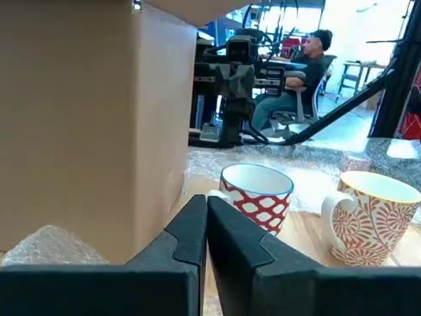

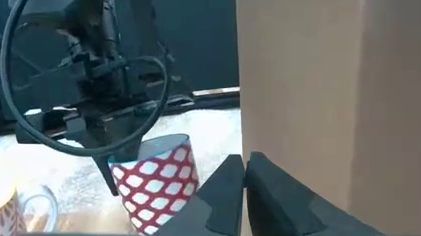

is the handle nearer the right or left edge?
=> left
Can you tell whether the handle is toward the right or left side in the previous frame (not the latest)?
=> right
